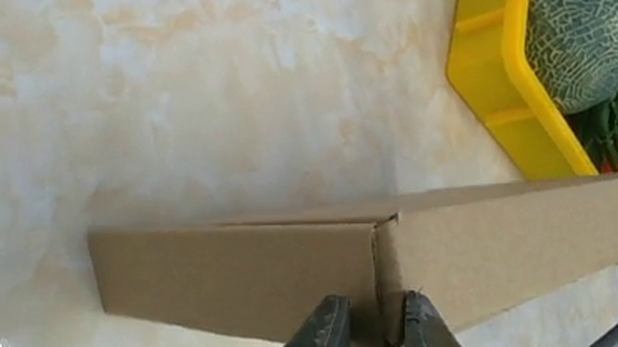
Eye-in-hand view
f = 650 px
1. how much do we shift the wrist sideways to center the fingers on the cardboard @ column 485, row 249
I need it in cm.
Maybe 2.9 cm to the right.
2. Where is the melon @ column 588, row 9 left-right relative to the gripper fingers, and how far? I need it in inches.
It's 5.6 in to the right.
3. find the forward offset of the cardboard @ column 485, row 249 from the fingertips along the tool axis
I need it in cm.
The cardboard @ column 485, row 249 is 2.5 cm ahead.
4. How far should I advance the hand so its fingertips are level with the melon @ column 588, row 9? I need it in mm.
About 309 mm.
